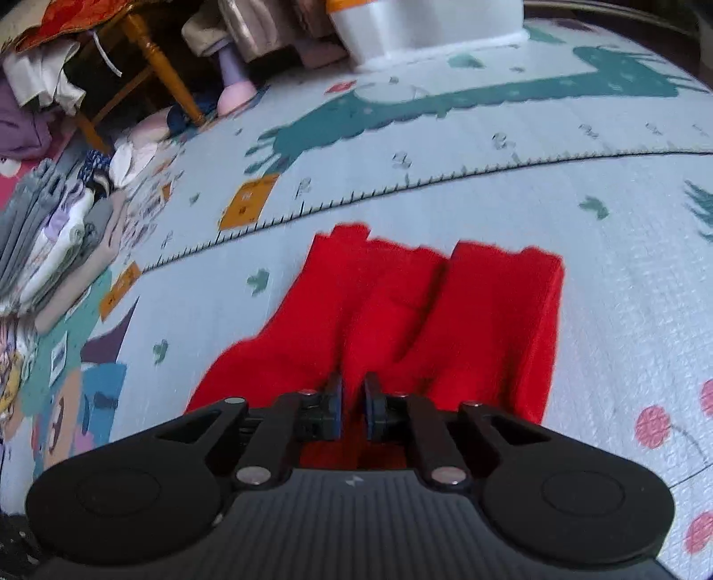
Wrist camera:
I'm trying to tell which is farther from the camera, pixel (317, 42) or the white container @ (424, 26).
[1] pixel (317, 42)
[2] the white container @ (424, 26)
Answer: [1] pixel (317, 42)
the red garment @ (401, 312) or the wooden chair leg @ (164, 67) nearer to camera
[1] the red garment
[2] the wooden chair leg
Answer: [1] the red garment
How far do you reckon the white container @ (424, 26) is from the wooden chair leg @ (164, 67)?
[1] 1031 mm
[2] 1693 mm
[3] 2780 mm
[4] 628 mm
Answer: [4] 628 mm
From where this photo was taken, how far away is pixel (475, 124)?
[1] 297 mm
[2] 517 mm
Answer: [1] 297 mm
